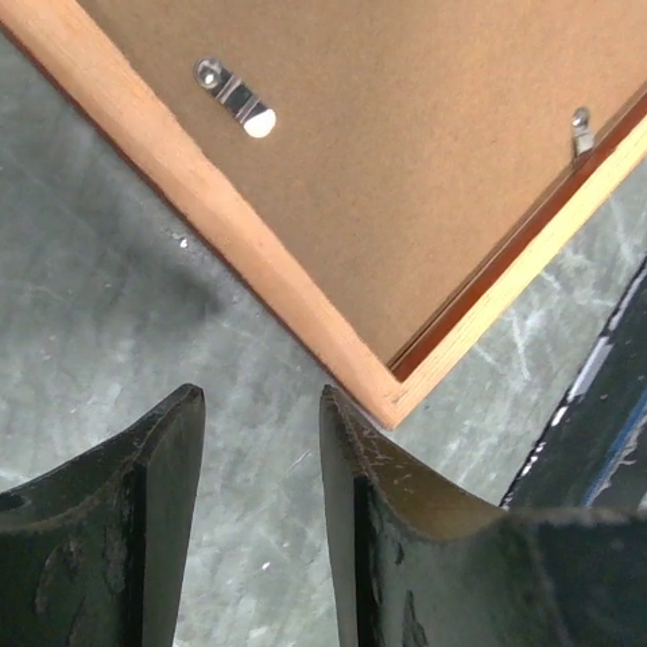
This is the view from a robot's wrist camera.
How far should the end effector advance along its axis to be level with the metal clip located at (x=223, y=84)? Answer: 0.06 m along the approach axis.
Sideways, where's the metal clip located at (x=223, y=84) compared to the fingertips? Answer: It's 0.01 m left.
